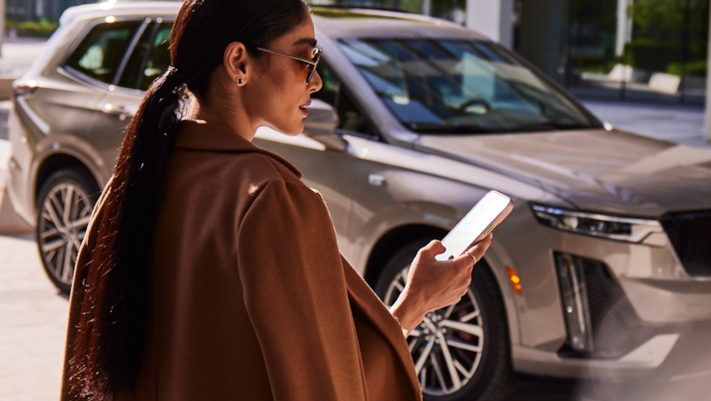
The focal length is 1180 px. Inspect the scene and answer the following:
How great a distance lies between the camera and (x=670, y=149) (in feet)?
20.4

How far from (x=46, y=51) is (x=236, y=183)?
6.29m

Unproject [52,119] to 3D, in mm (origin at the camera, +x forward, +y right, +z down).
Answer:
(7379, -1903, -507)

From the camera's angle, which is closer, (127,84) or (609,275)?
(609,275)

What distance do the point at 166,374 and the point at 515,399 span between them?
410 centimetres

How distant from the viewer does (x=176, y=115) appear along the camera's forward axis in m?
1.95

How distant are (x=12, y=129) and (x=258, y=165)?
20.9 ft

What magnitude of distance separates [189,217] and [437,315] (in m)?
3.56

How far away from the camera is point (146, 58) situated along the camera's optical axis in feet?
23.2

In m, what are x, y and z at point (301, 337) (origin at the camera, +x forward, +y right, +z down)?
(1.77, -0.08, 0.21)

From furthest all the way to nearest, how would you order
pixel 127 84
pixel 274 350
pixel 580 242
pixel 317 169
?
1. pixel 127 84
2. pixel 317 169
3. pixel 580 242
4. pixel 274 350

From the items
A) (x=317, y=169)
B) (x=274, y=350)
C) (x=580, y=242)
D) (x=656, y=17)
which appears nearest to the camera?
(x=274, y=350)

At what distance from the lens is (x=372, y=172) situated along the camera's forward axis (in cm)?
564

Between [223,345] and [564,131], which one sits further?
[564,131]

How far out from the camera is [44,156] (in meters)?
7.46

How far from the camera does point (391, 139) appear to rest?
569 centimetres

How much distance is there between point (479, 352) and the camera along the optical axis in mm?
5220

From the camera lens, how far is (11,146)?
781 cm

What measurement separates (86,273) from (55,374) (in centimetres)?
394

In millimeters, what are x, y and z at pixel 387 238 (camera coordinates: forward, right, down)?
(5623, 155, 180)

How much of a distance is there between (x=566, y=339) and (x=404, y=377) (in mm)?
3069

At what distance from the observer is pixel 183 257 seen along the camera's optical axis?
1.85m

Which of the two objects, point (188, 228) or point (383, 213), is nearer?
point (188, 228)
